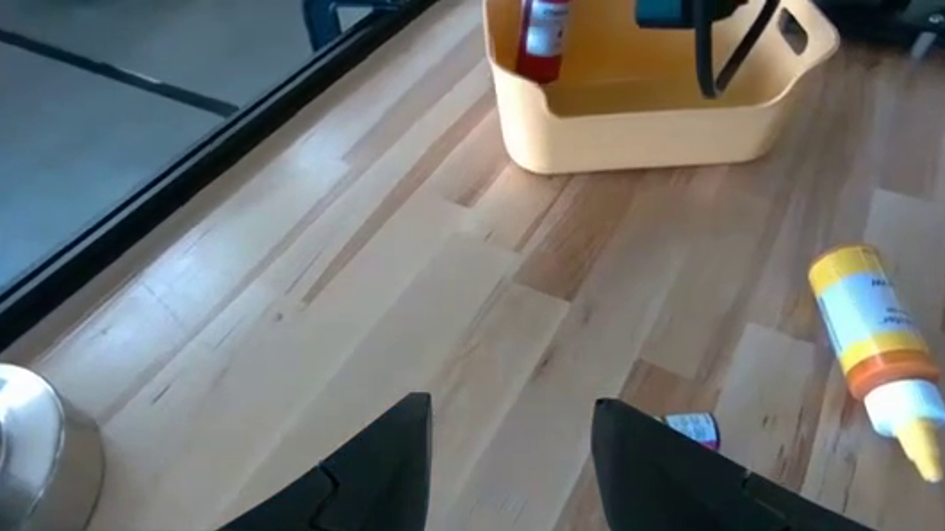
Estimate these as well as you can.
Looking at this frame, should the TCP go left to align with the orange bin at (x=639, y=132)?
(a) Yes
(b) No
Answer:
b
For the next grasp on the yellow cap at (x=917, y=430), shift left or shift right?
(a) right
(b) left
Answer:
a
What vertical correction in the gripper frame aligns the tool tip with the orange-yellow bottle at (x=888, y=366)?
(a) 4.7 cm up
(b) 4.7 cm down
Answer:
b
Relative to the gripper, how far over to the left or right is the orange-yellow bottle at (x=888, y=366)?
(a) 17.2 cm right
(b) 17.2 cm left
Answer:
a
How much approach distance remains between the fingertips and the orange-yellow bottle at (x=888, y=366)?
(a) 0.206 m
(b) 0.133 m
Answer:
b
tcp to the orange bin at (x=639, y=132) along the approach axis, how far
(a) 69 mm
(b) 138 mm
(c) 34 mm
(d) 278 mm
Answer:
d
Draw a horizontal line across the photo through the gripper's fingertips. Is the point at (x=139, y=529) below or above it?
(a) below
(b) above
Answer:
a
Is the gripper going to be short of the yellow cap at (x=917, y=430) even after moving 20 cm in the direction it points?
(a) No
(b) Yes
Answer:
a
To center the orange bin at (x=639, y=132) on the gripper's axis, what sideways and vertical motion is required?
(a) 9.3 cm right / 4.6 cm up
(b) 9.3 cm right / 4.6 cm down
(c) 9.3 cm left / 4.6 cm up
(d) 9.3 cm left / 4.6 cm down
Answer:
a
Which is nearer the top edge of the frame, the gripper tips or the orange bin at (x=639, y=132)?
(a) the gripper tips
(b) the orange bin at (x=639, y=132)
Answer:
b
